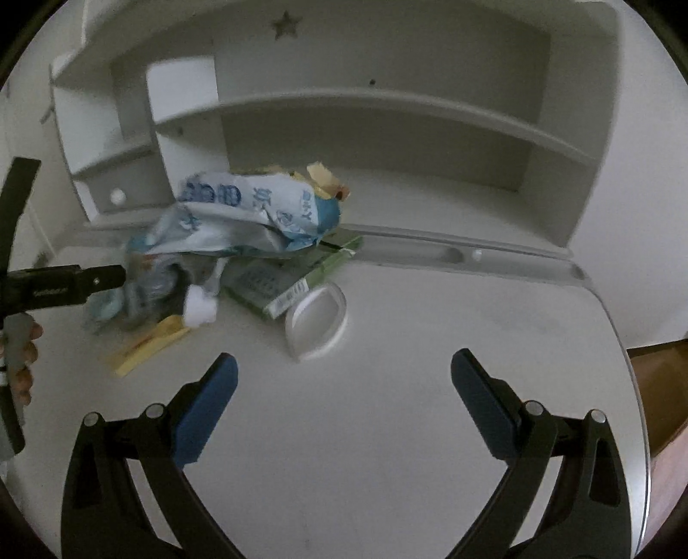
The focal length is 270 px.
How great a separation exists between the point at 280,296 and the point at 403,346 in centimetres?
9.4

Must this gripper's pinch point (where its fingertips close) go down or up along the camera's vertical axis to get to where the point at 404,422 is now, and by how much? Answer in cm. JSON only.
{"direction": "down", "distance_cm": 4.7}

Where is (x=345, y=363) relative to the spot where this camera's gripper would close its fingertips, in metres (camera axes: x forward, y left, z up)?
(0.040, -0.002, -0.015)

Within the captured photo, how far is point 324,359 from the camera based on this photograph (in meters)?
0.171

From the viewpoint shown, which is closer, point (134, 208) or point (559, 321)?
point (559, 321)

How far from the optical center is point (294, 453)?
0.127 m

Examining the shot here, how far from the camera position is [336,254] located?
0.718 feet

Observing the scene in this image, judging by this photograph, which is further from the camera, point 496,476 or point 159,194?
point 159,194

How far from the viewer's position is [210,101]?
0.289 metres

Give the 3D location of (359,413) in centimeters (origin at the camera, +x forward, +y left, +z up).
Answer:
(14.6, -1.1, -7.8)

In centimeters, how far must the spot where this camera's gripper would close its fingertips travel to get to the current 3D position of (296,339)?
5.7

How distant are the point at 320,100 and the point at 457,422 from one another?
0.917 feet

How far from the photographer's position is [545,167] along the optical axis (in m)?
0.272

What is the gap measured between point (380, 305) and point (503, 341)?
0.349 ft

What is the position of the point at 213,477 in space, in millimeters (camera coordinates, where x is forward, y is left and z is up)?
(110, 76, -114)

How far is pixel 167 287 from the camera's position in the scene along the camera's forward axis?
17.2 centimetres

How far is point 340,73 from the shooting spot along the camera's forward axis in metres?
0.271

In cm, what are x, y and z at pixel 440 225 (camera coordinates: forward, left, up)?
(27.7, -11.2, 6.7)

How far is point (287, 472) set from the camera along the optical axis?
0.390 ft

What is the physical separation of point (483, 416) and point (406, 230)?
221mm

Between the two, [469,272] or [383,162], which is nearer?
[469,272]

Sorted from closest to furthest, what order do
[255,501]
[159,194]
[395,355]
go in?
1. [255,501]
2. [395,355]
3. [159,194]

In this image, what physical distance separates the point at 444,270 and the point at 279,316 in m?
0.152

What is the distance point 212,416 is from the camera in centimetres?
7.8

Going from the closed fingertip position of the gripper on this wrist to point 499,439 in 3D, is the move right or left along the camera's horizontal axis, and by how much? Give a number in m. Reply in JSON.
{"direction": "right", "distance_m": 0.049}

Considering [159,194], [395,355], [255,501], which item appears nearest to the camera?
[255,501]

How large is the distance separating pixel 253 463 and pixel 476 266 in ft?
0.816
